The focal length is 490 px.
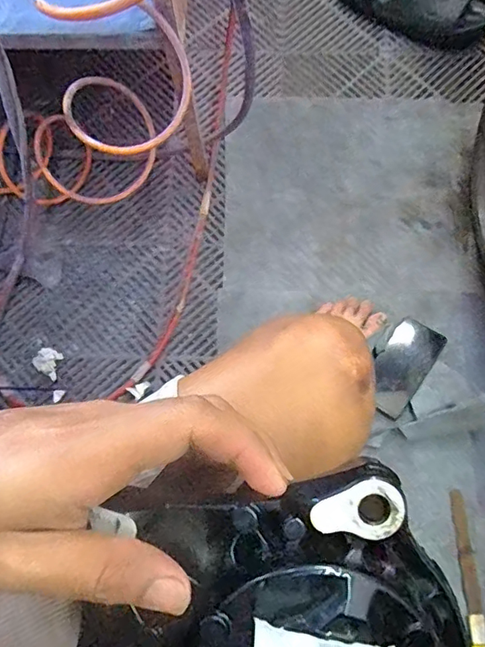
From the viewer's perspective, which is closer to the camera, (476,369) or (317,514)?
(317,514)

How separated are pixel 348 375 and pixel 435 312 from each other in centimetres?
56.3

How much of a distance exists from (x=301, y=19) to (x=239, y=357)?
2.825 feet

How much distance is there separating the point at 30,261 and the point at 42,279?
3.4 cm

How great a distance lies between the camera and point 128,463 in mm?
169

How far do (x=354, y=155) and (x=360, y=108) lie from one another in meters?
0.097

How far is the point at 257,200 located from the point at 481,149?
15.38 inches

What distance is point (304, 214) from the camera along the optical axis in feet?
2.717

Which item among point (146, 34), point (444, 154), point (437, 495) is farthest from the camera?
point (444, 154)

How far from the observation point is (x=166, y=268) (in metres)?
0.828

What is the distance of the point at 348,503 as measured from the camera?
177mm

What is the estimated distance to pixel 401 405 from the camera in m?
0.719

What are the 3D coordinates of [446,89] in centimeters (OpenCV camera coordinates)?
(37.0, -42.4, 87.4)

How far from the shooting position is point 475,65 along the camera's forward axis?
87.4cm

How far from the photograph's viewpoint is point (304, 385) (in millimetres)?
283

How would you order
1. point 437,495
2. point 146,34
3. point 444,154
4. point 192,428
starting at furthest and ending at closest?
point 444,154 > point 437,495 > point 146,34 > point 192,428

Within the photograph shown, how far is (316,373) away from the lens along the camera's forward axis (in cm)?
28.5

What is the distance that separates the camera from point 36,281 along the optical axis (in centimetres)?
81.2

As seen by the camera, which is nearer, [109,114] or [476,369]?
[476,369]

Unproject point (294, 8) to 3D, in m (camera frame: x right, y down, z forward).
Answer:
(0.100, -0.600, 0.920)

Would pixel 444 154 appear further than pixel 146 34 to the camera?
Yes

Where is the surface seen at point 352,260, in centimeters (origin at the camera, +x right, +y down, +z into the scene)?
(18.4, -10.6, 81.7)
